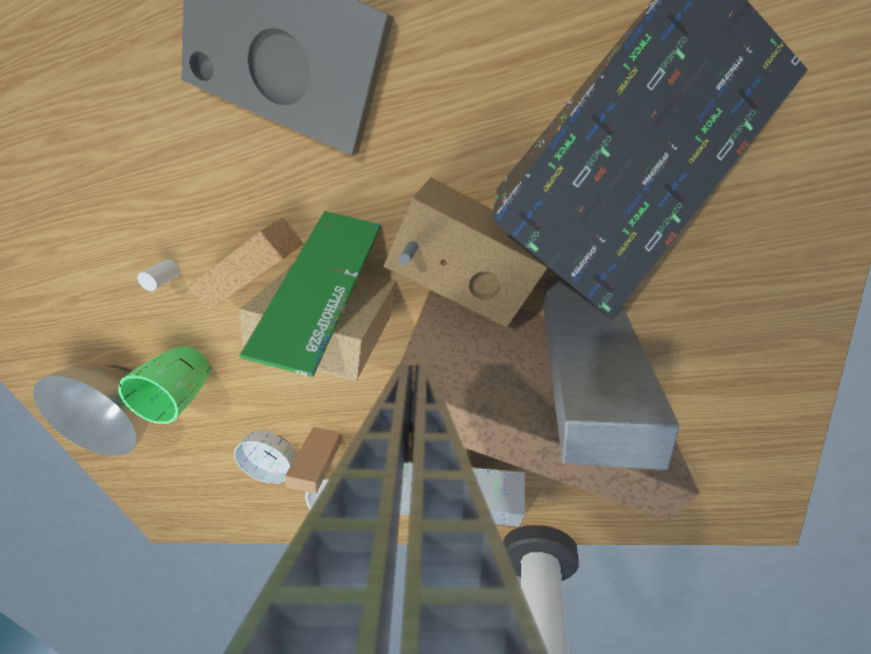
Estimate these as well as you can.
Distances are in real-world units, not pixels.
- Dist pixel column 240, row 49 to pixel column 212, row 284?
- 17cm
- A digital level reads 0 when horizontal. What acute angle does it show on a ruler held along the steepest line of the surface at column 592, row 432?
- 0 degrees
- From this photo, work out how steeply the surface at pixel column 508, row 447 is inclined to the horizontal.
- 0 degrees
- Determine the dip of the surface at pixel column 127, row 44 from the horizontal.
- 0 degrees
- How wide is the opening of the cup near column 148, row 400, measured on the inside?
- 5cm
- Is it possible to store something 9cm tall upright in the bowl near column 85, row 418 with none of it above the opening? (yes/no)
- no
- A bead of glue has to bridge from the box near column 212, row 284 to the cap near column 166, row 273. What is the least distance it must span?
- 4cm
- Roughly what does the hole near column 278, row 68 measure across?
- 4cm
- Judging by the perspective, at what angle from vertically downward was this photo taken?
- 32 degrees
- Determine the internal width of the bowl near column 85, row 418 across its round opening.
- 11cm
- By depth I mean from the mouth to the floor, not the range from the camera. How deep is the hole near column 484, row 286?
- 1cm
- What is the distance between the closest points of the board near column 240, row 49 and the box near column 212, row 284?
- 7cm
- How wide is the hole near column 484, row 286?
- 2cm
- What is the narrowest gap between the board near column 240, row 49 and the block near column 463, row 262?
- 6cm
